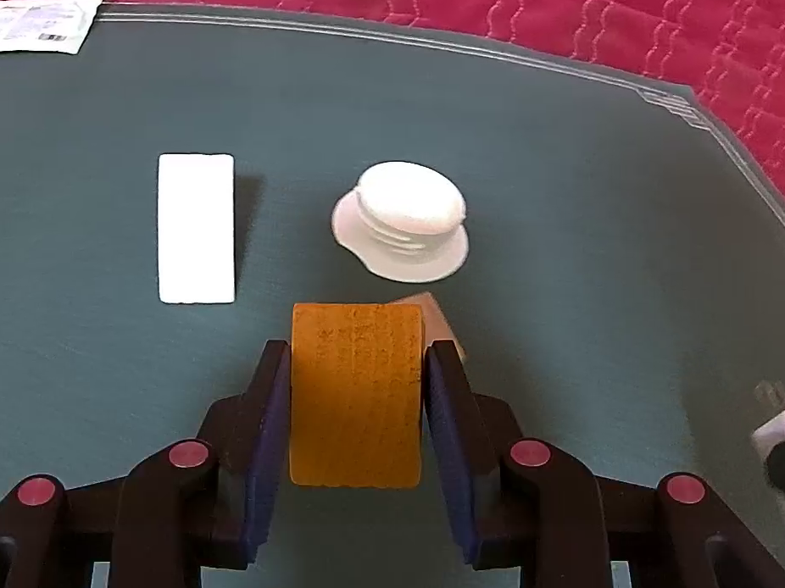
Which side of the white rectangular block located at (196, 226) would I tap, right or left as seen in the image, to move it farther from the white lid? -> Right
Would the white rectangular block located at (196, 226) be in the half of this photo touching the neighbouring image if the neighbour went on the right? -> No
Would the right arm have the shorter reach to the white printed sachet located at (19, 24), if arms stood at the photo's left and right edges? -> No
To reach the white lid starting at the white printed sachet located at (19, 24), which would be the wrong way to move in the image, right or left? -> Left
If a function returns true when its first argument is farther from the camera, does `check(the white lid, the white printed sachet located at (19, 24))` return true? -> No
